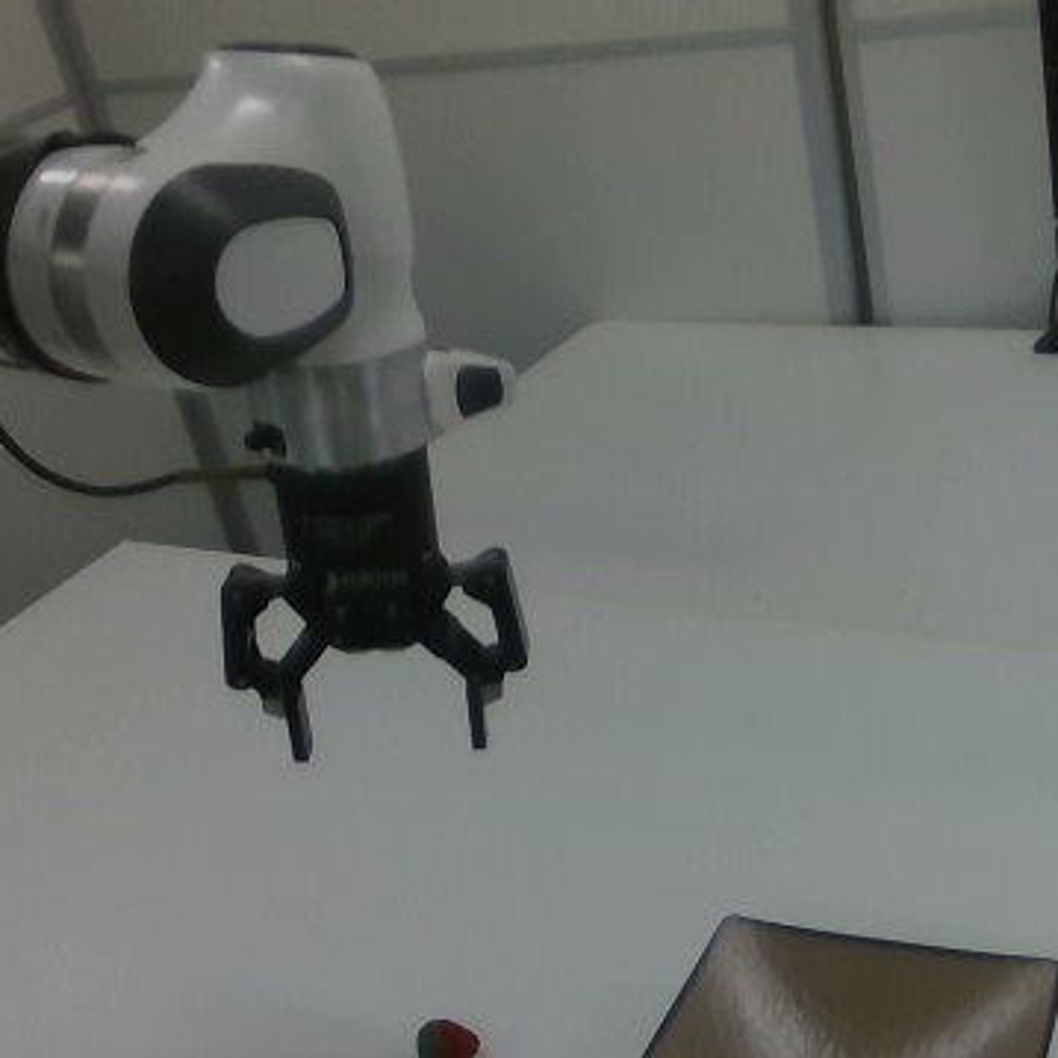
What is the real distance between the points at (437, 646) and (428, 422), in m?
0.11
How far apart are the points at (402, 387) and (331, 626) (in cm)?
13.1
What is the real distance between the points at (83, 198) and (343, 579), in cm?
23.0
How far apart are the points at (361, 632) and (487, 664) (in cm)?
6.6
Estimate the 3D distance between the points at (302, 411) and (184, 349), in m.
0.10
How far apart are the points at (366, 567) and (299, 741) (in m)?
0.12
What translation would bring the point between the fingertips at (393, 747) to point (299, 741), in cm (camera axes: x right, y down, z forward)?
-4.6, -0.3, -1.6
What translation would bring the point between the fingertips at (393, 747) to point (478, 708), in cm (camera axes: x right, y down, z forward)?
4.8, -2.0, -2.0
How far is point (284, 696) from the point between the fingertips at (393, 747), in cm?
6.4
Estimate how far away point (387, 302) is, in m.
0.82
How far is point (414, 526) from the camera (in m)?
0.87
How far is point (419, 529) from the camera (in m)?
0.87
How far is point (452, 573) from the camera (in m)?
0.90
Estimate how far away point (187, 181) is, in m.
0.71
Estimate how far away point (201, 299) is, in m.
0.71
